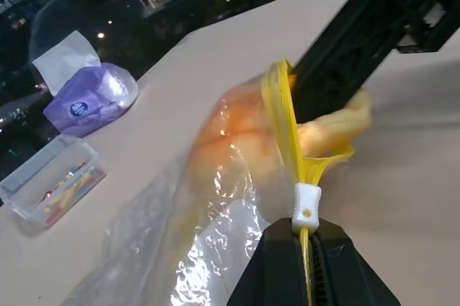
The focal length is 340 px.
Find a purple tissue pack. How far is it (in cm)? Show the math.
Pixel: (85, 101)
Edges: (58, 130), (124, 69)
Size in the image = √((124 − 58)² + (130 − 69)²) = 90 px
Physical size ≈ 13.5 cm
Depth = focal length × physical size / size in the image = 340 × 13.5 / 90 = 51.0 cm
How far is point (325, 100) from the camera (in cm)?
14.8
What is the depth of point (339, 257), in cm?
7.3
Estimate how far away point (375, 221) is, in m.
0.170
